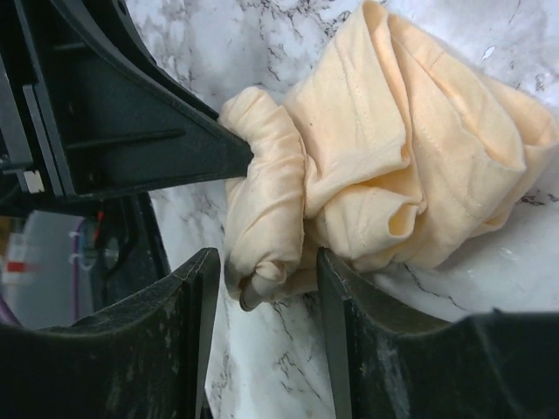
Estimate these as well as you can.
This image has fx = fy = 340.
**Which one is farther, camera-wise: the point at (248, 383) or the spot at (262, 209)? Tell me briefly.**
The farther one is the point at (248, 383).

**Judging by depth only, is the point at (526, 109) nearer to the viewer than the point at (79, 96)?**
Yes.

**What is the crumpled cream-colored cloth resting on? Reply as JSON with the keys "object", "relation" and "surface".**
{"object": "cream-colored cloth", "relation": "on", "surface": "marble-patterned surface"}

**I wonder if the point at (449, 141) is further away from the camera than the point at (314, 358).**
No.

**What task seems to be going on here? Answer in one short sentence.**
You seem to be handling a piece of cloth, perhaps to fold or move it.

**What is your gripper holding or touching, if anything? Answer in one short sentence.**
The gripper is touching a bunched-up part of a cream-colored cloth.

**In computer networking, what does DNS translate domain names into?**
IP addresses

**quick q: the point at (325, 108) farther from cam than the point at (356, 288)?**
Yes.

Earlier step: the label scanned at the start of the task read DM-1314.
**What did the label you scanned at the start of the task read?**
DM-1314

